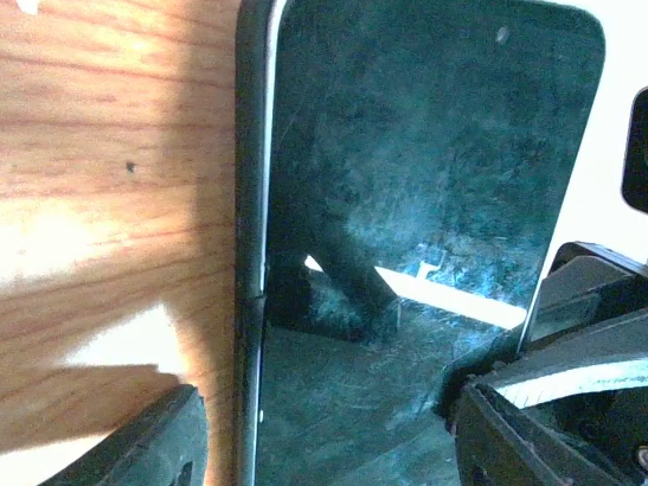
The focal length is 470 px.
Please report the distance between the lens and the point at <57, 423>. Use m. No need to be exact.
0.07 m
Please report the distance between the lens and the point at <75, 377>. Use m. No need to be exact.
0.07 m
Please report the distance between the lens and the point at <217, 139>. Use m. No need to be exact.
0.09 m
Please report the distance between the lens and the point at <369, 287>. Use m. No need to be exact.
0.09 m
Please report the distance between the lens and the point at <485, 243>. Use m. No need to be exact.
0.10 m
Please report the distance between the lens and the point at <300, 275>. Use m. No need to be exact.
0.09 m
